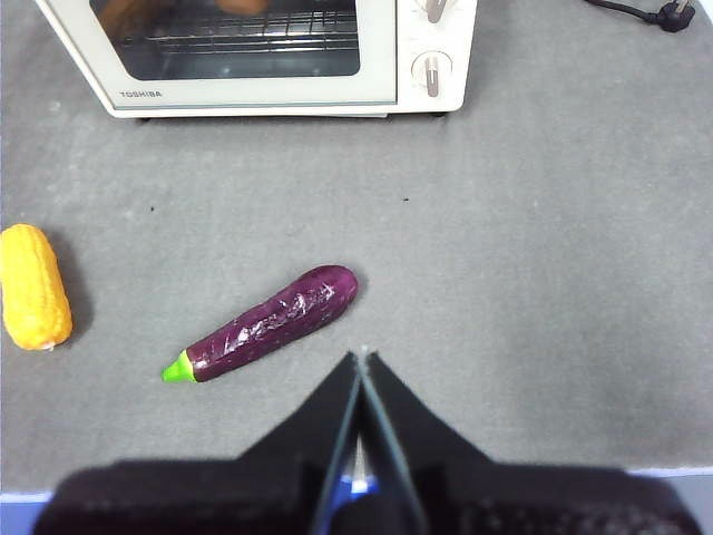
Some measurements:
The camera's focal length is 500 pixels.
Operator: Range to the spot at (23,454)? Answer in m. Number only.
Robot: 0.378
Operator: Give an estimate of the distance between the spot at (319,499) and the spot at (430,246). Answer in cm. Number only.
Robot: 39.3
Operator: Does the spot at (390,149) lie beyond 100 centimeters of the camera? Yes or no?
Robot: no
